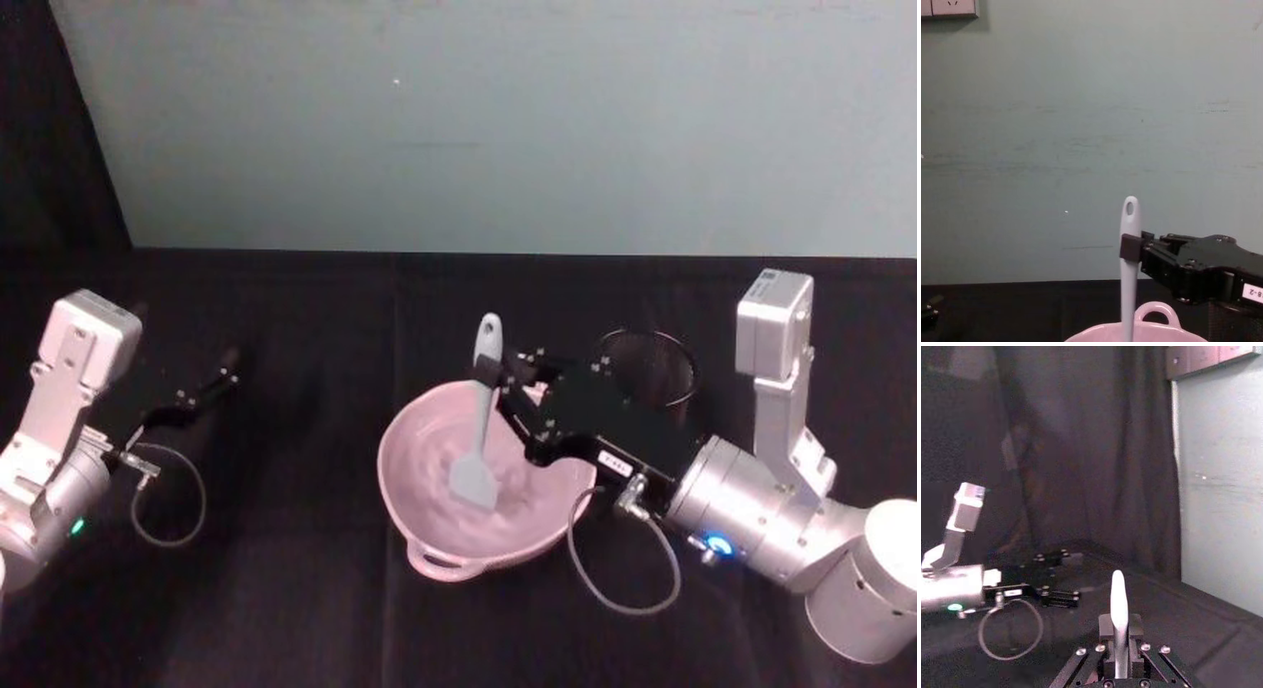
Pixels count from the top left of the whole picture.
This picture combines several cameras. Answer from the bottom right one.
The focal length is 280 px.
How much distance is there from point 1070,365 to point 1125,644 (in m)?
0.811

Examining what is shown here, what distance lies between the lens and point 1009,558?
83.6cm

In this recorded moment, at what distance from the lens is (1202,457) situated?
0.833 meters

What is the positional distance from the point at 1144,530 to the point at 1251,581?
1.166ft

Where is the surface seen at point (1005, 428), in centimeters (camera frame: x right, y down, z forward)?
(-23.5, -24.1, 76.9)

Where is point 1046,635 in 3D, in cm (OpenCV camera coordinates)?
(-7.5, 19.8, 46.9)

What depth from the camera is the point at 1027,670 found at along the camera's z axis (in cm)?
40.3

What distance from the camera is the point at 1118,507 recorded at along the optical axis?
36.77 inches

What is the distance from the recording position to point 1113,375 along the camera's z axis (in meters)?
0.827

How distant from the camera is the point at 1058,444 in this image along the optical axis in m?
0.837

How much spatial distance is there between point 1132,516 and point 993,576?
614mm

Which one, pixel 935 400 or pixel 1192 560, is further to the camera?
pixel 1192 560

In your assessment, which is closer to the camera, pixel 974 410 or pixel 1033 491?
pixel 974 410

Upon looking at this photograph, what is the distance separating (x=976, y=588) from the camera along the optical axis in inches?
15.00

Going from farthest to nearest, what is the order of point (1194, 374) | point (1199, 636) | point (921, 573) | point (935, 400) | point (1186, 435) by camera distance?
point (1186, 435)
point (1194, 374)
point (935, 400)
point (1199, 636)
point (921, 573)

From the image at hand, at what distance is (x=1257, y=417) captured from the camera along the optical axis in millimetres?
675

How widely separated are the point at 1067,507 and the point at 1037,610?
0.416m
